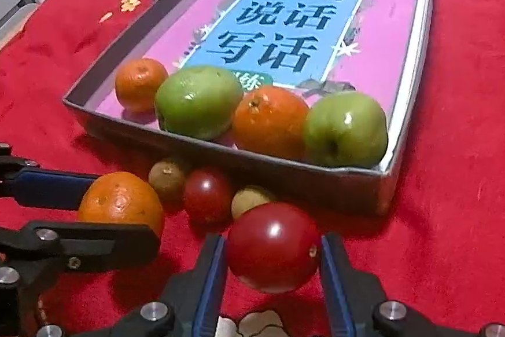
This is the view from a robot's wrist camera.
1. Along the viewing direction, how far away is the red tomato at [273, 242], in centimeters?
10.8 cm
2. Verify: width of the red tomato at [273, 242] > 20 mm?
Yep
